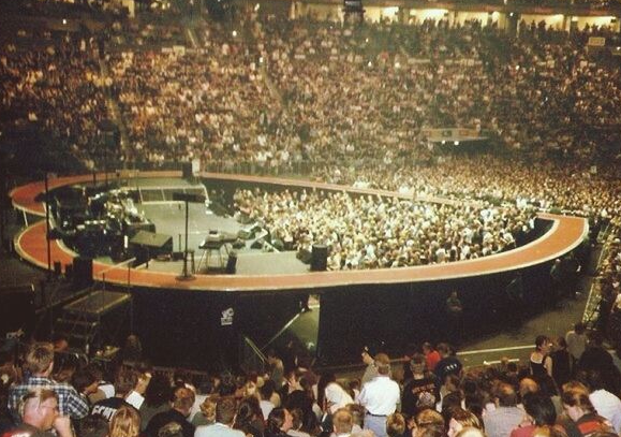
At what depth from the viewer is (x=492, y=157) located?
3042 cm

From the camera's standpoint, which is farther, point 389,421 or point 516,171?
point 516,171

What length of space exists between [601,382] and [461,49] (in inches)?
1284

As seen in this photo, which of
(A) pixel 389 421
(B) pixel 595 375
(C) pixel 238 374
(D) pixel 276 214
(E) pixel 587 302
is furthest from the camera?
(D) pixel 276 214

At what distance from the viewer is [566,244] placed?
1488cm

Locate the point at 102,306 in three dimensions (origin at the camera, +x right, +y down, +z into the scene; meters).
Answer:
(-2.85, 1.20, 9.43)

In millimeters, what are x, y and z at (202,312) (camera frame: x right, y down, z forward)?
(-1662, 1448, 10573)

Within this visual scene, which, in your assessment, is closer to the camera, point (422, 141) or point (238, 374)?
point (238, 374)

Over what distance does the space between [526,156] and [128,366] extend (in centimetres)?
2781

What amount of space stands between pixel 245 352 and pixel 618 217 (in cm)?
1251

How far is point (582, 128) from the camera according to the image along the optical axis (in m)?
32.5

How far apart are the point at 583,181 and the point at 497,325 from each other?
47.4ft

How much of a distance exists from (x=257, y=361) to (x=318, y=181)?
11.6 m

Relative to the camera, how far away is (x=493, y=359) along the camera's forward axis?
11323mm

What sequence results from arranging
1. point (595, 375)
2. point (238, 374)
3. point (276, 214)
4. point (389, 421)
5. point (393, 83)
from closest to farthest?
point (389, 421), point (595, 375), point (238, 374), point (276, 214), point (393, 83)

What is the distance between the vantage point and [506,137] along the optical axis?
3179 centimetres

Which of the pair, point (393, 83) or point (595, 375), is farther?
point (393, 83)

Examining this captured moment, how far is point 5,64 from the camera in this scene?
22976 mm

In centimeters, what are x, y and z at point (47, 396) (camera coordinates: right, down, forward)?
(-145, 99, 381)

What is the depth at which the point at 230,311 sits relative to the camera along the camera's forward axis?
10715 millimetres

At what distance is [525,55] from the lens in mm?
36679

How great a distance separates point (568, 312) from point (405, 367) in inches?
291

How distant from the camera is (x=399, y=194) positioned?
2066 centimetres
